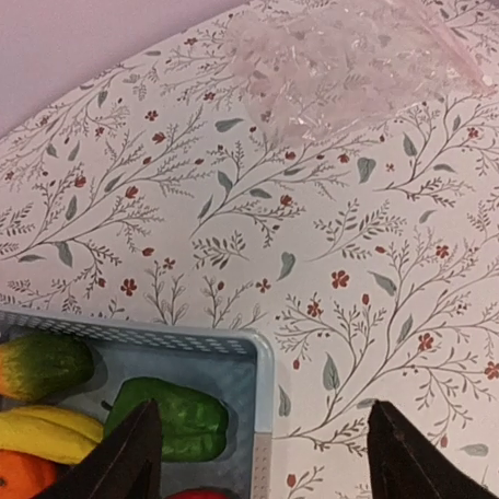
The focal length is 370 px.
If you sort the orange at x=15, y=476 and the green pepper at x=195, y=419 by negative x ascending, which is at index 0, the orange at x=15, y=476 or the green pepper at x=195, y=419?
The green pepper.

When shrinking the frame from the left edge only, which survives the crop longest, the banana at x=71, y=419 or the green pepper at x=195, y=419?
The green pepper.

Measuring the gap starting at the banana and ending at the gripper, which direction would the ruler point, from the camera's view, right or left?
Right.

